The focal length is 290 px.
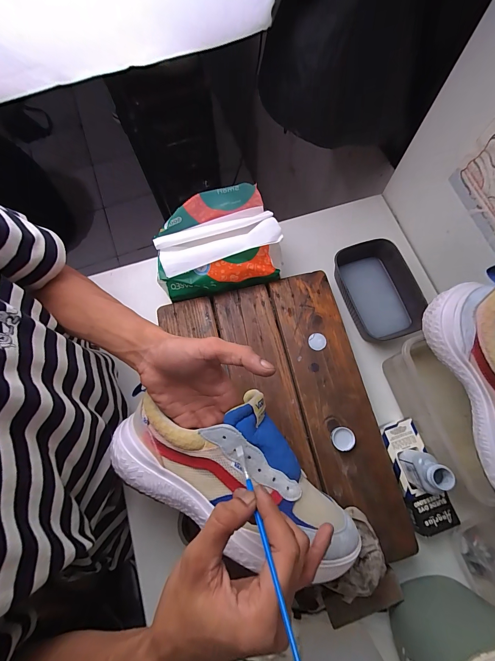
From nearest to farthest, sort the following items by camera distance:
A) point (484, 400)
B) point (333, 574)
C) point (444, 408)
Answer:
point (333, 574) → point (484, 400) → point (444, 408)

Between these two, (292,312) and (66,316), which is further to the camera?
(292,312)

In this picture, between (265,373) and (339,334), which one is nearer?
(265,373)

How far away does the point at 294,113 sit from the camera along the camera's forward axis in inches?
18.90

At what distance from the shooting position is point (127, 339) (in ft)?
1.045

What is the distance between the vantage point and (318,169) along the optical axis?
1071mm

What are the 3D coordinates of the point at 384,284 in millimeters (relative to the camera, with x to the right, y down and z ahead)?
(248, -84, 523)

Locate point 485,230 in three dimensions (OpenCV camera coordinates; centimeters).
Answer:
(33.2, -13.9, 40.3)

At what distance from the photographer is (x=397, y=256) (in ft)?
1.590

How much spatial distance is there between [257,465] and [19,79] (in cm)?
51.2

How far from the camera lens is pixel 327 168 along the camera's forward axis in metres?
1.052

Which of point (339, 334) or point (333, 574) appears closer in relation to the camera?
point (333, 574)

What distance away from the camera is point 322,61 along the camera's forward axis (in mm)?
412

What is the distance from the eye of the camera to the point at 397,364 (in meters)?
0.430

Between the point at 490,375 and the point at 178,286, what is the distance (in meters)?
0.414

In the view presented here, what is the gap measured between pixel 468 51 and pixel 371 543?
2.029ft

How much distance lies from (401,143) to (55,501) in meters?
0.763

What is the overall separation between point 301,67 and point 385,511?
62.9cm

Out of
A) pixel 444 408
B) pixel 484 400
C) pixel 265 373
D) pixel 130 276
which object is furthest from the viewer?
pixel 130 276

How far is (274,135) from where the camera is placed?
100.8 cm

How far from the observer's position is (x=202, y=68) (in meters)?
0.874

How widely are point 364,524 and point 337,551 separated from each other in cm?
9.2

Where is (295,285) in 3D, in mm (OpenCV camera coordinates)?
(79, -75, 481)
